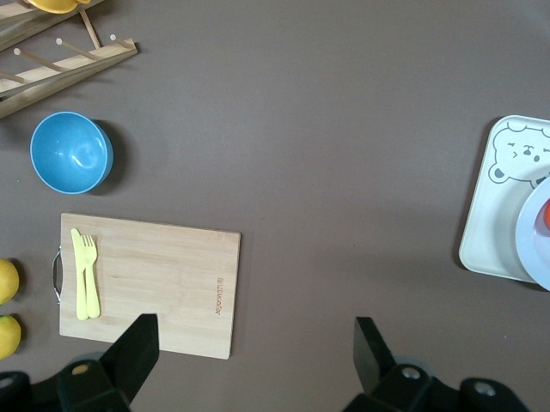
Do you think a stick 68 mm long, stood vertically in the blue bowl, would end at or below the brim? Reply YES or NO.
NO.

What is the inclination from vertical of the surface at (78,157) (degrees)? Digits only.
80

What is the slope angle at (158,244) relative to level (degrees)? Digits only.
1

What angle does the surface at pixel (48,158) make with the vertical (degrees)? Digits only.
39

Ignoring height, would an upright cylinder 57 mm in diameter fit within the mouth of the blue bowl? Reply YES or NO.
YES.

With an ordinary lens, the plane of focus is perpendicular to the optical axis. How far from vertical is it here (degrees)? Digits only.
83

